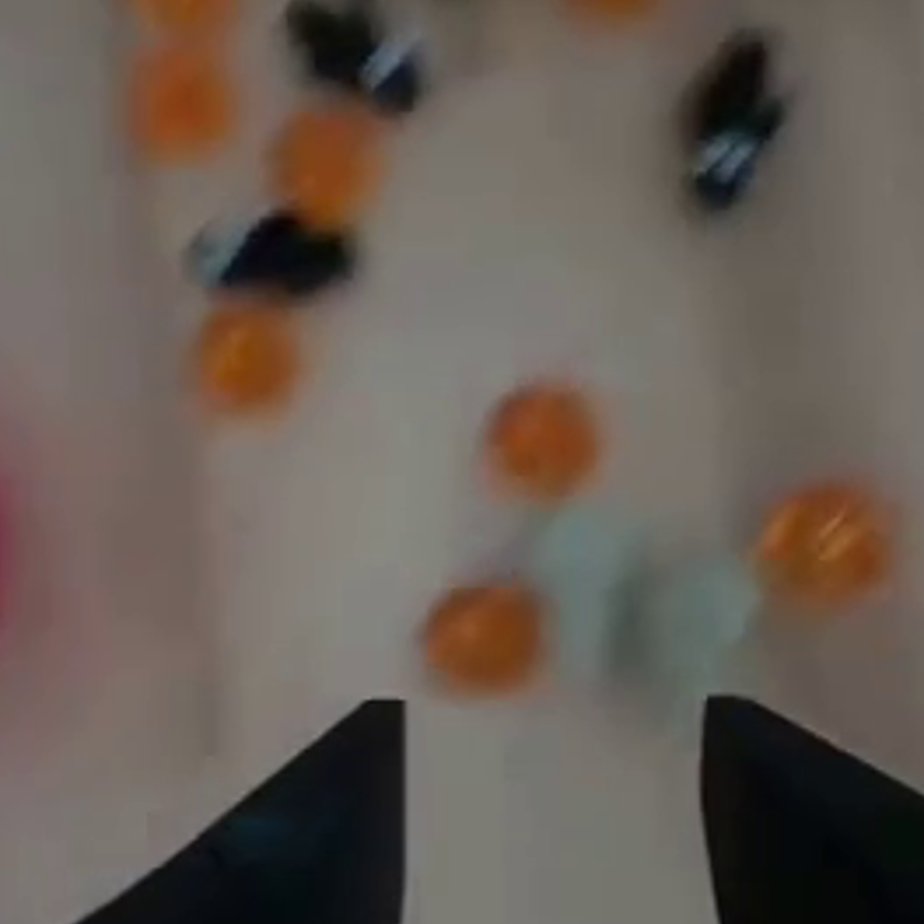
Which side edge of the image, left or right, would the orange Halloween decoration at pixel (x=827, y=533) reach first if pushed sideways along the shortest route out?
Right
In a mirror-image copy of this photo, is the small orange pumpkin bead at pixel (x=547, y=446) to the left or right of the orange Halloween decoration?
Right
